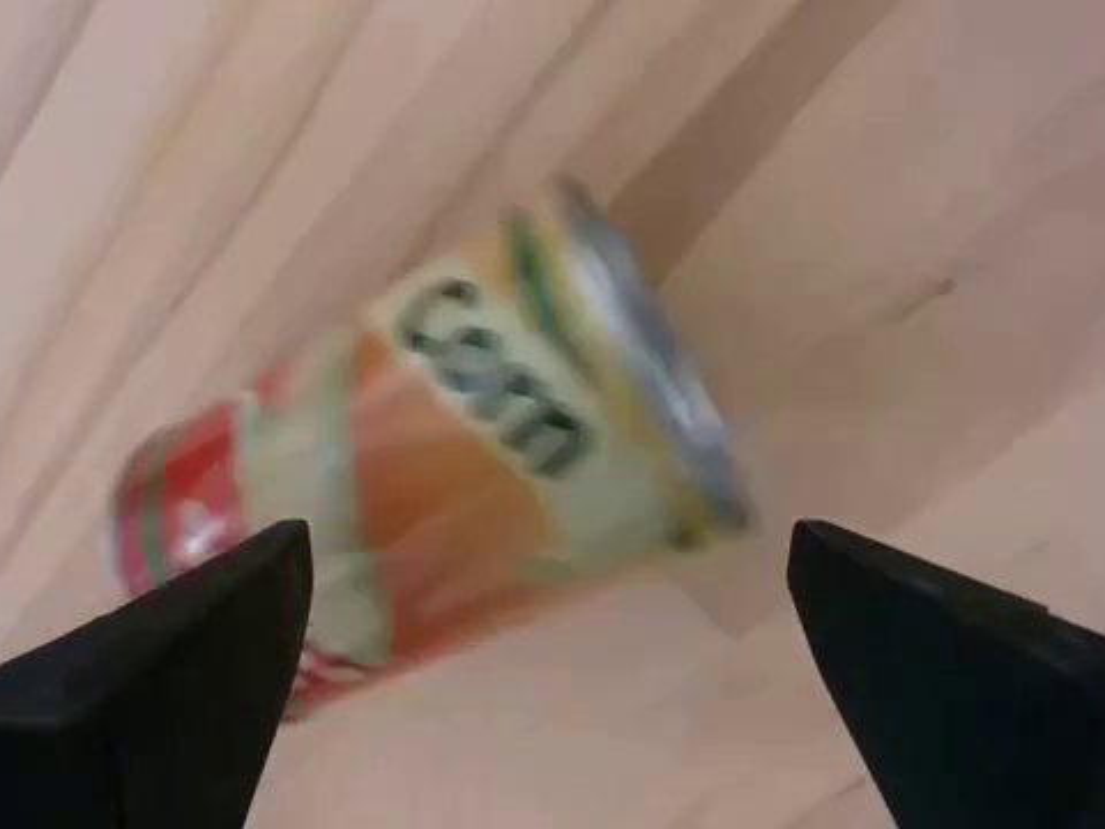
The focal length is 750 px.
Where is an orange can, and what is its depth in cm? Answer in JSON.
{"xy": [484, 436], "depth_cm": 11.1}
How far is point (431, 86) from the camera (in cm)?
15.9
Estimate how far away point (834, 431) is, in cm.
16.1
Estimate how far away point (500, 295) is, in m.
0.111
